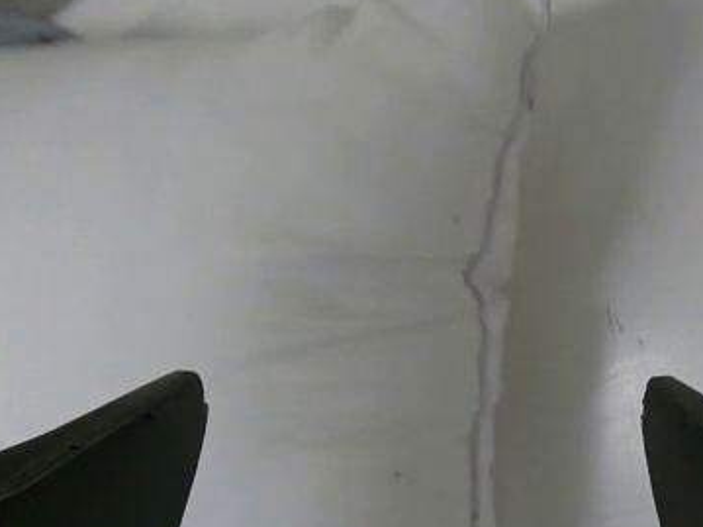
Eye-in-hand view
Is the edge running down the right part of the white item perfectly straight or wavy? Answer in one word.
Wavy
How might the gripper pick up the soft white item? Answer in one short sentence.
Pinch it gently by its raised edge and lift slowly.
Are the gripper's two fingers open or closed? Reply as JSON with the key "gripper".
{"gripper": "open"}
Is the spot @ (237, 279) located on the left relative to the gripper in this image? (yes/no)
yes
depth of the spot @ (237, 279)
That's 27.5 cm.
